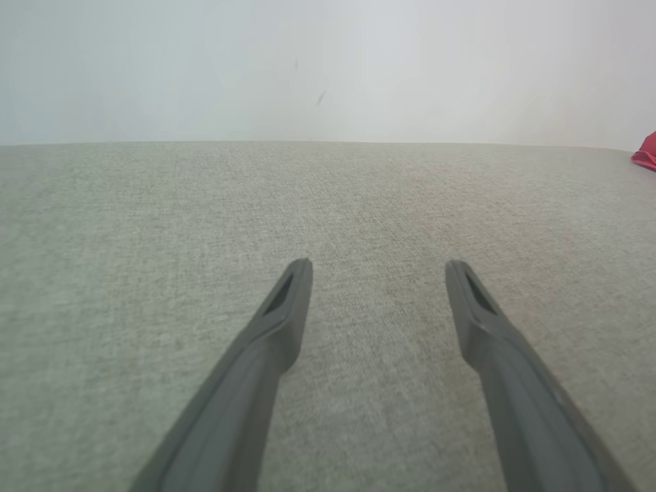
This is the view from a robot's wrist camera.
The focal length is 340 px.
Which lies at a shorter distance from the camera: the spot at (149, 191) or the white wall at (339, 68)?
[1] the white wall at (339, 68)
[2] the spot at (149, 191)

2

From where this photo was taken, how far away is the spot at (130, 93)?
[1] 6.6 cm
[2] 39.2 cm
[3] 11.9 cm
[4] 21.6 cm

2

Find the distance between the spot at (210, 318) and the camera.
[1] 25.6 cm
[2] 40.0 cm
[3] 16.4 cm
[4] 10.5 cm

4

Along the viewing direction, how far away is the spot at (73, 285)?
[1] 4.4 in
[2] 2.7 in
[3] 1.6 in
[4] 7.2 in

1

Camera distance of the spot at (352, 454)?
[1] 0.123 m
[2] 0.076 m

2

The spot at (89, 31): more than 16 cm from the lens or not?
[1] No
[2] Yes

2

